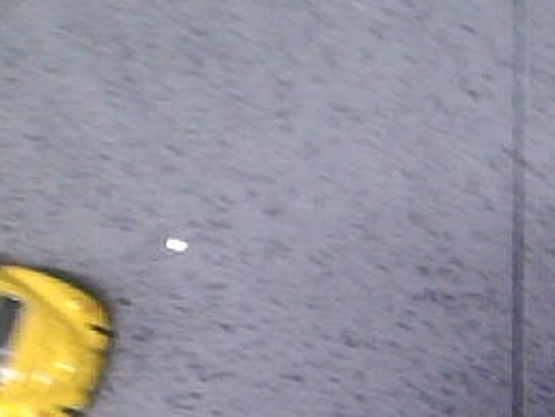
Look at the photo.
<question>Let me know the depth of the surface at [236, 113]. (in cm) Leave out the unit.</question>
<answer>34</answer>
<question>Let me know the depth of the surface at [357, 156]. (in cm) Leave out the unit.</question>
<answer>33</answer>
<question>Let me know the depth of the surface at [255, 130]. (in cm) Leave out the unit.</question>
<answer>34</answer>
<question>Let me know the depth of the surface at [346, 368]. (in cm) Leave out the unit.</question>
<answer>31</answer>
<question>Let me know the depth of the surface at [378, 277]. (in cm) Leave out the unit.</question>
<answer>32</answer>
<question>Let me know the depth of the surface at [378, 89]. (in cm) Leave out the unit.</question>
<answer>34</answer>
